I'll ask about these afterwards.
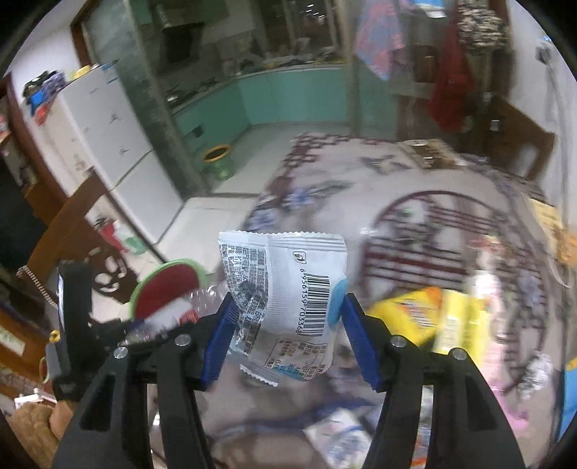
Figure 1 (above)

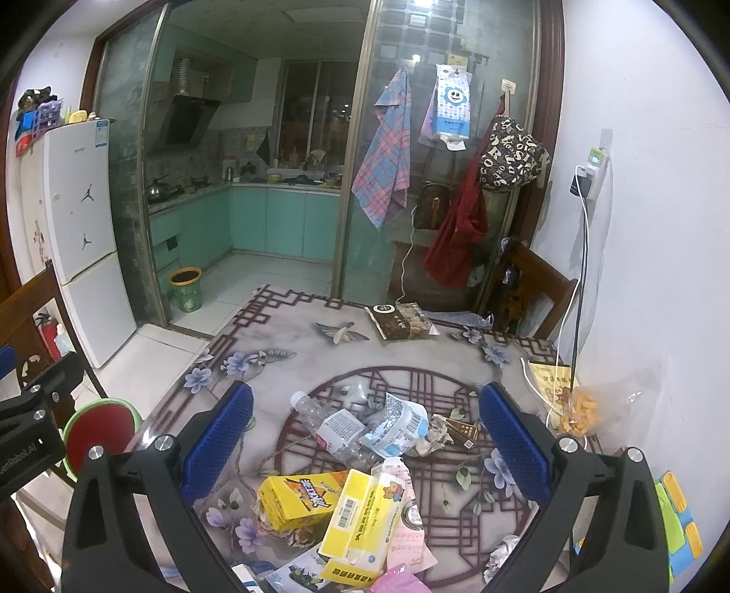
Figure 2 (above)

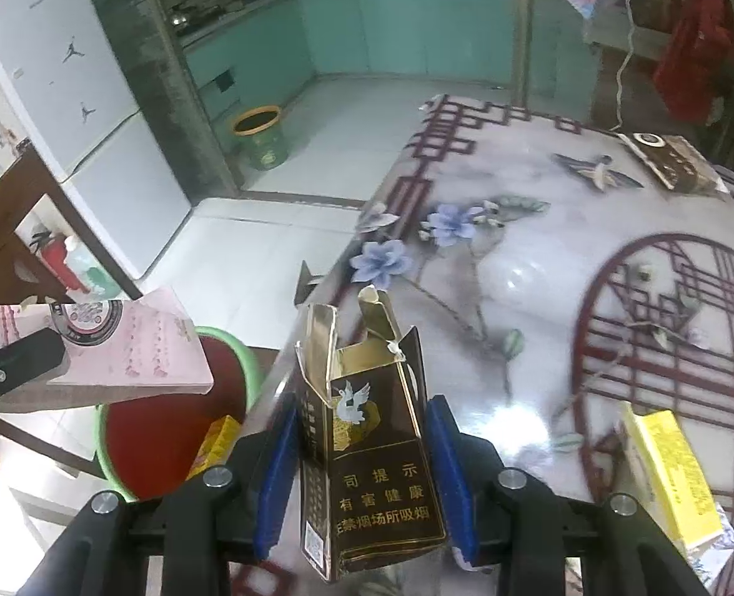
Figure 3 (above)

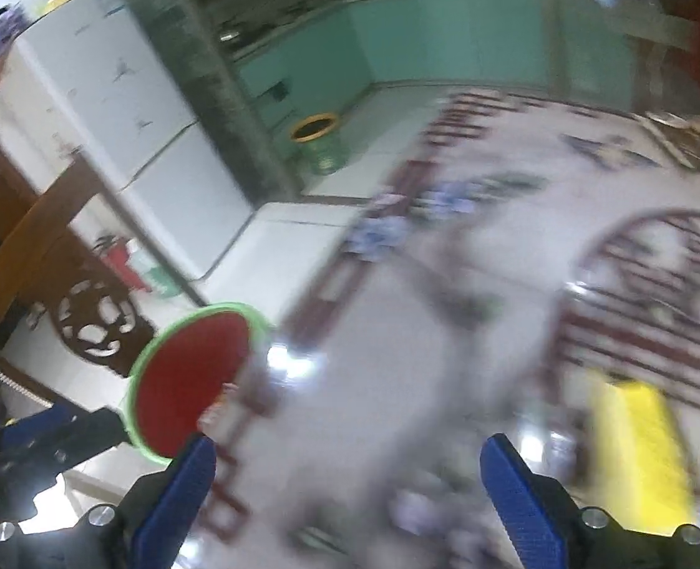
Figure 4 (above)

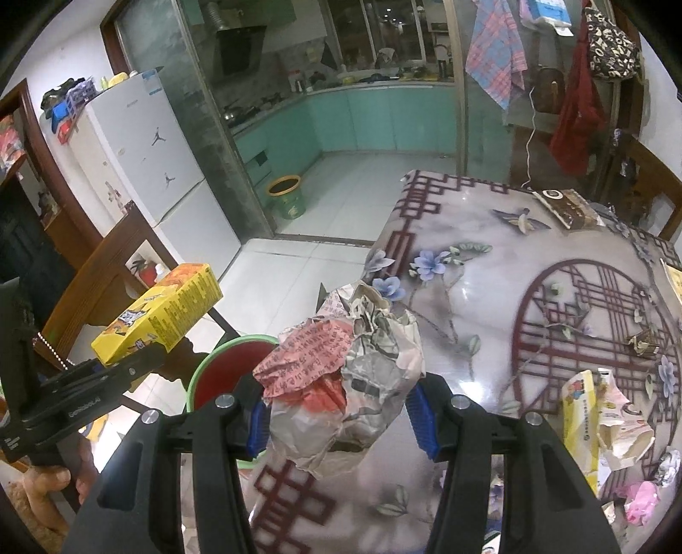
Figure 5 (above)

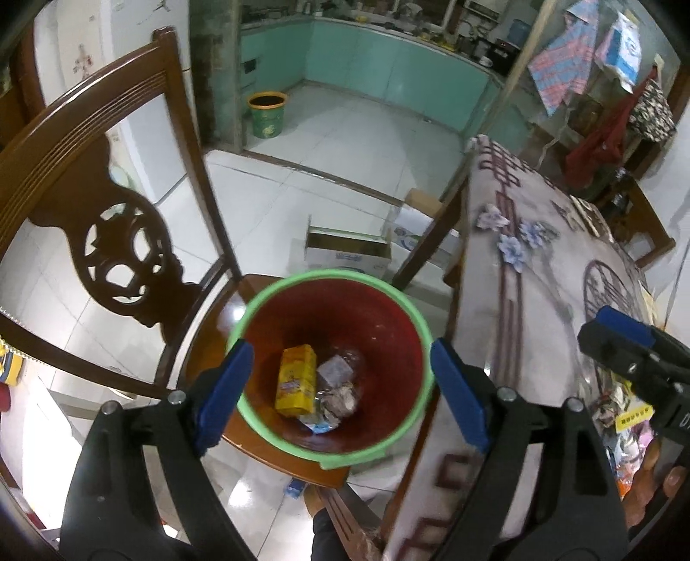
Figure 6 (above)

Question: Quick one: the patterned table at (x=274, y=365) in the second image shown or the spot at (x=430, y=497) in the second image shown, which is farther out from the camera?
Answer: the patterned table at (x=274, y=365) in the second image shown

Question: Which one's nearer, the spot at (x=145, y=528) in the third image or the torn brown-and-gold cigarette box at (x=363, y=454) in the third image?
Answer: the spot at (x=145, y=528) in the third image

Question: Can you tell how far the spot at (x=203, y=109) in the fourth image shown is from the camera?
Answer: 1.556 metres

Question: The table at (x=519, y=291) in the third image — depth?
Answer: 0.337 metres

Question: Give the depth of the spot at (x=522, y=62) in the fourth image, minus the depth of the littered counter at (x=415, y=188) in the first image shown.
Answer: 1.524 metres

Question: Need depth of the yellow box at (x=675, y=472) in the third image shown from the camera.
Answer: 0.168 metres

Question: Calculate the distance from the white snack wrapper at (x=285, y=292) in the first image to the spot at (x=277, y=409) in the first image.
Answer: 0.218 metres

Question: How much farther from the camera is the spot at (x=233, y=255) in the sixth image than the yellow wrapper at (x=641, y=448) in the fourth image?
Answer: 0.394 metres

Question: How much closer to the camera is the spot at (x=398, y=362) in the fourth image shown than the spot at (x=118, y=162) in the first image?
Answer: 0.793 metres

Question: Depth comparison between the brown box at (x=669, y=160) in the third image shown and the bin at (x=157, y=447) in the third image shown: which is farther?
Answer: the bin

